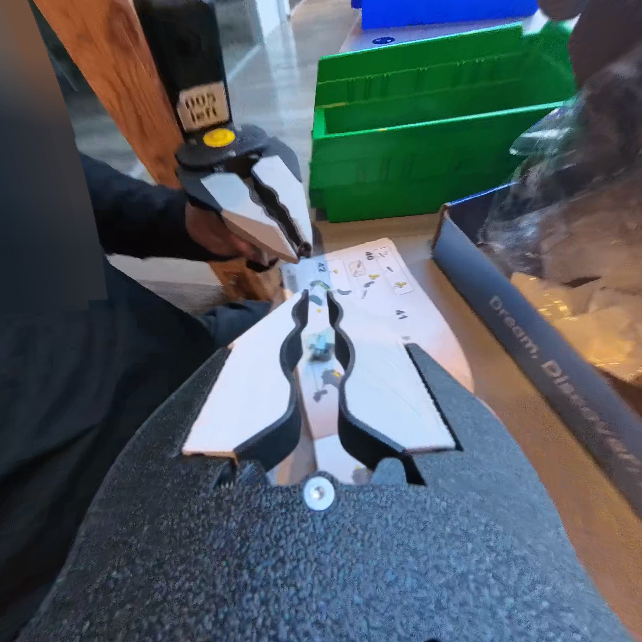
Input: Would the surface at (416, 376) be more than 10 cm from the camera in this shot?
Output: No
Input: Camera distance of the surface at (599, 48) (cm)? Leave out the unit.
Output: 14.6
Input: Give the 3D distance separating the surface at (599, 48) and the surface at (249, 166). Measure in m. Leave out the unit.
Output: 0.222
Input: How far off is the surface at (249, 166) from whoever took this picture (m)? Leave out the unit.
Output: 0.218
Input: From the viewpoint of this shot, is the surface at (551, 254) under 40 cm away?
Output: Yes
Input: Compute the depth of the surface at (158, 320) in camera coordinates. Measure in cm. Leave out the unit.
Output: 26.2
